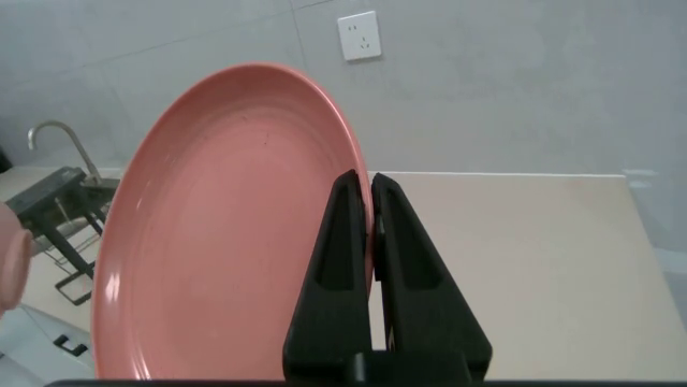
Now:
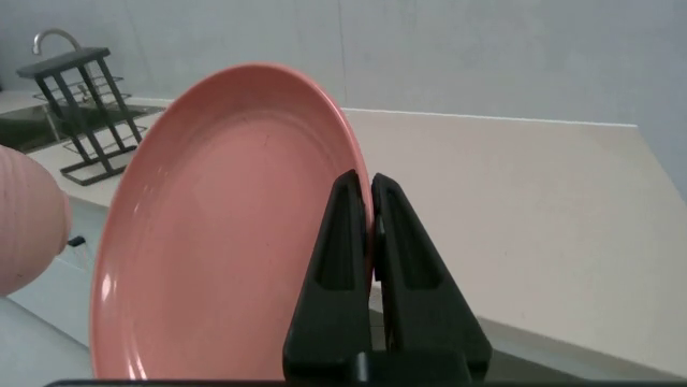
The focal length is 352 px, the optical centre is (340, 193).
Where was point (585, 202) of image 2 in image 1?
[562, 321]
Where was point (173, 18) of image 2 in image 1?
[153, 97]
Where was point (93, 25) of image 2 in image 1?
[83, 107]
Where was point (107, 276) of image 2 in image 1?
moved
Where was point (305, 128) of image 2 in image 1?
moved
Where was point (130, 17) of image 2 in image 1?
[114, 99]
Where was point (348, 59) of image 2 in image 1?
hidden
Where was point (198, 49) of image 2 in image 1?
hidden
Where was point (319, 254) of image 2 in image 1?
on the gripper
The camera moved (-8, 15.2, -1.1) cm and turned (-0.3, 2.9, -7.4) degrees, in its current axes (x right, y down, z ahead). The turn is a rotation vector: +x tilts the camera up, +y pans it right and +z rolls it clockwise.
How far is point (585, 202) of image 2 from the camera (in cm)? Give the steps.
Same point in image 1: (562, 321)
Lens distortion: small
With the camera's turn undone = (562, 321) rotated by (0.3, -2.9, 7.4) degrees = (520, 341)
Shift in y = 341 - 202 = 139 px
Pixels from centre = 341 - 193 = 148 px
Depth = (focal length * move down - pixels from centre * move ahead) / shift = (352 * 15.2 - 148 * (-1.1)) / 139 = (5350.4 - (-162.8)) / 139 = 5513.2 / 139 = 39.7 cm
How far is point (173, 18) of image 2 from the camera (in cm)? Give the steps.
Same point in image 1: (153, 97)
Lens distortion: small
With the camera's turn undone = (153, 97) rotated by (0.3, -2.9, 7.4) degrees = (144, 67)
Shift in y = 67 - 18 = 49 px
Pixels from centre = 67 - 193 = -126 px
Depth = (focal length * move down - pixels from centre * move ahead) / shift = (352 * 15.2 - (-126) * (-1.1)) / 49 = (5350.4 - 138.6) / 49 = 5211.8 / 49 = 106.4 cm
